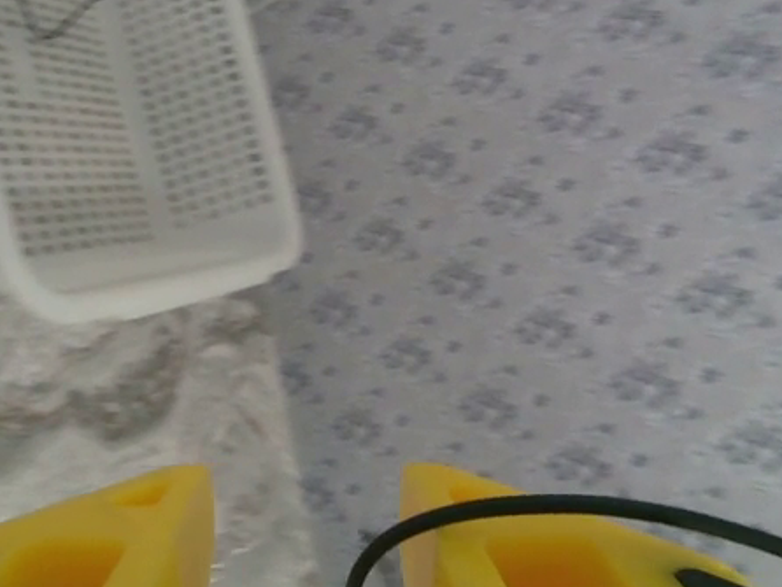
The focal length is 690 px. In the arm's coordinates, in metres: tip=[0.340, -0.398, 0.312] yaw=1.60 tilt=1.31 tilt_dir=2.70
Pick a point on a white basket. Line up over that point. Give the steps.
White basket: at (99, 170)
Going straight down, the gripper lands: left of the image
Error right in the image ~ 0.166 m
Error up in the image ~ 0.289 m
Image right, in the arm's axes = (cos(yaw), sin(yaw)) = (cos(1.60), sin(1.60)) = (-0.029, 1.000)
Image up, in the arm's axes = (-sin(yaw), cos(yaw)) = (-1.000, -0.029)
Move = error right * image right + error up * image up = 0.166 * (-0.029, 1.000) + 0.289 * (-1.000, -0.029) = (-0.294, 0.158) m
New position = tip + move = (0.340, -0.398) + (-0.294, 0.158) = (0.046, -0.240) m
Length of the move = sqrt((-0.294)**2 + 0.158**2) = 0.334 m
Lined up before moving (within 0.02 m)? 0.334 >= 0.02, so no
